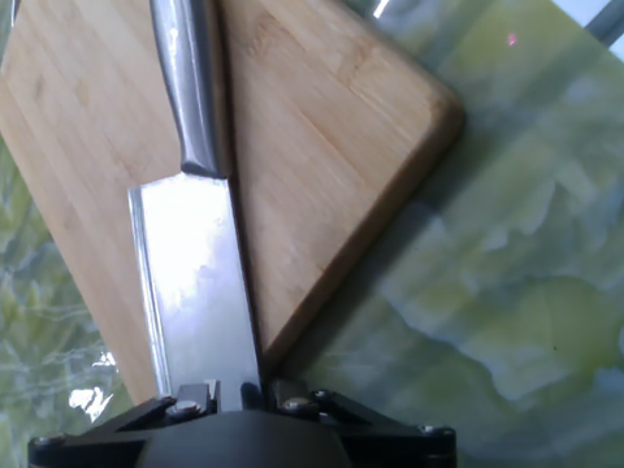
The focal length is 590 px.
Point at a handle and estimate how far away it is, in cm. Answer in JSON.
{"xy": [186, 26], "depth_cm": 25.0}
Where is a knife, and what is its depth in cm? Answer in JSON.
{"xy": [186, 239], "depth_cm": 25.0}
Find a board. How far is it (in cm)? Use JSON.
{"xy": [347, 118], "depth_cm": 22.1}
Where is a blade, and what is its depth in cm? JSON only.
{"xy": [191, 272], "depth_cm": 24.8}
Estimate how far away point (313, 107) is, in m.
0.232
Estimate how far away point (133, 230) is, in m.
0.316
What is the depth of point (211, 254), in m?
0.241
